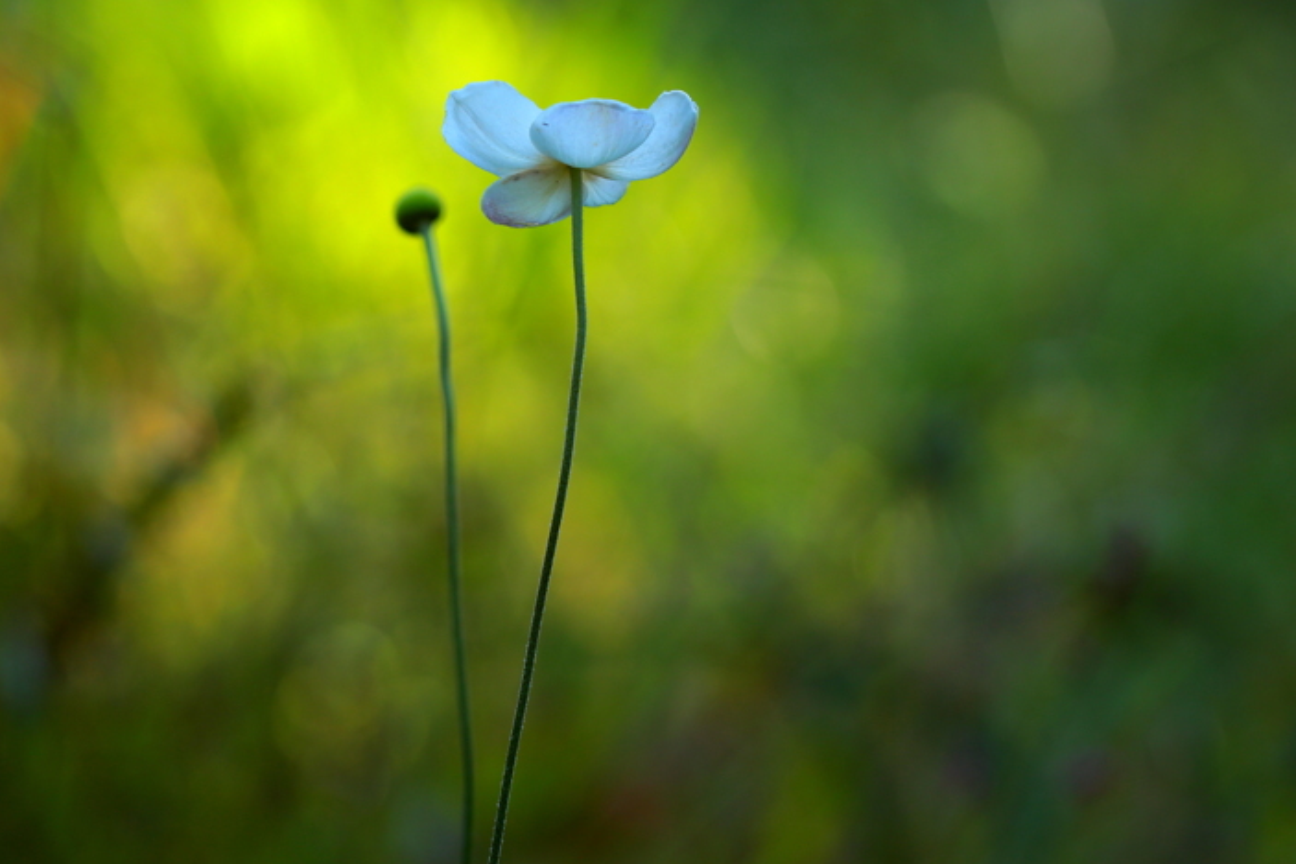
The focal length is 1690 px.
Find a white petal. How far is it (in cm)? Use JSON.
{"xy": [590, 129], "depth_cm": 36.0}
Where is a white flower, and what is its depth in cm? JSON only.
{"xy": [561, 148], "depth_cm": 36.6}
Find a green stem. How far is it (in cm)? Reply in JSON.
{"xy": [541, 599], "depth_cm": 32.0}
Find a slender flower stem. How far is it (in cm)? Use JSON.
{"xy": [456, 572], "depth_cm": 34.6}
